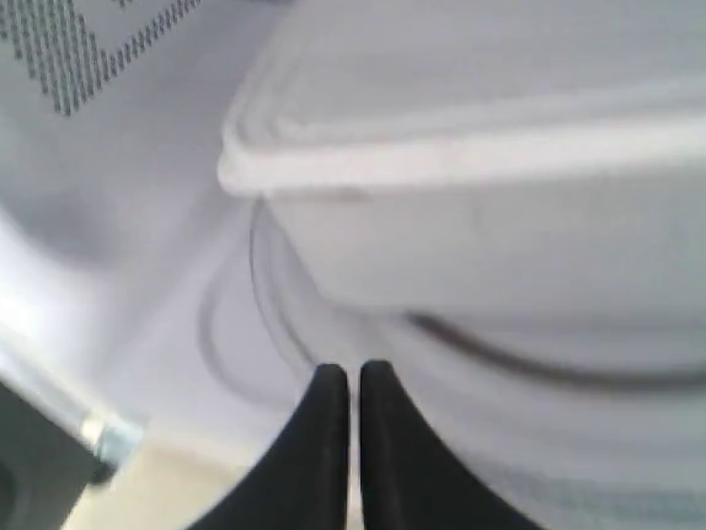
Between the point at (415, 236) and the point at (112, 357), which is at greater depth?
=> the point at (112, 357)
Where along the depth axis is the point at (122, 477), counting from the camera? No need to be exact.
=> 9 inches
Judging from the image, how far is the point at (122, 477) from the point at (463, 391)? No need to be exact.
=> 6 inches
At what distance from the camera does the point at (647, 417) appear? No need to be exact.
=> 5 inches
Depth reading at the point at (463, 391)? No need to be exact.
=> 6 inches
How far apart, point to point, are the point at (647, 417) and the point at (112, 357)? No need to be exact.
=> 6 inches
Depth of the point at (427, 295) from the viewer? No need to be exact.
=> 6 inches
